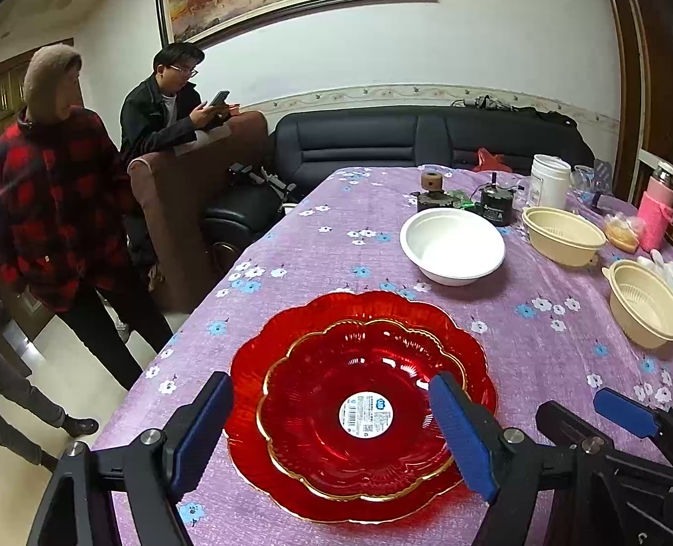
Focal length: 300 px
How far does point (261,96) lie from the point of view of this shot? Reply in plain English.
Point (261,96) sits 1657 millimetres from the camera.

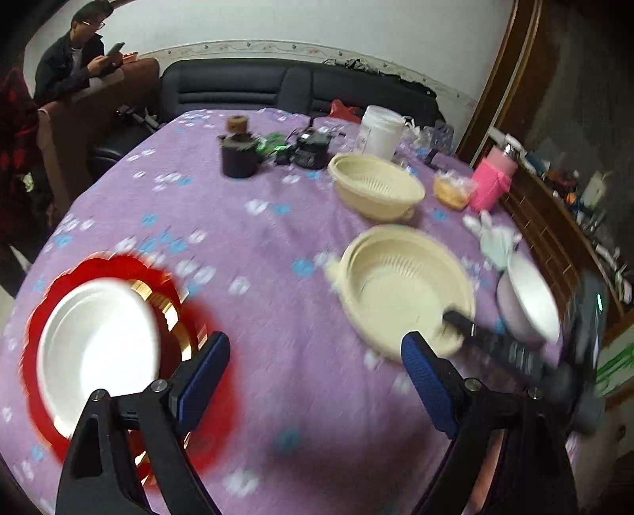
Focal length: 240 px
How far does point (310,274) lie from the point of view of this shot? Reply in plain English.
Point (310,274) sits 257 millimetres from the camera.

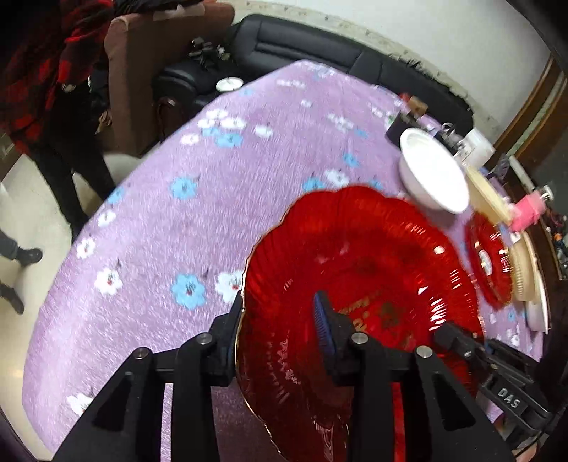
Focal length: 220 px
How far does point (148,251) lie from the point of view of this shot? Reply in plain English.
Point (148,251) sits 127 millimetres from the camera.

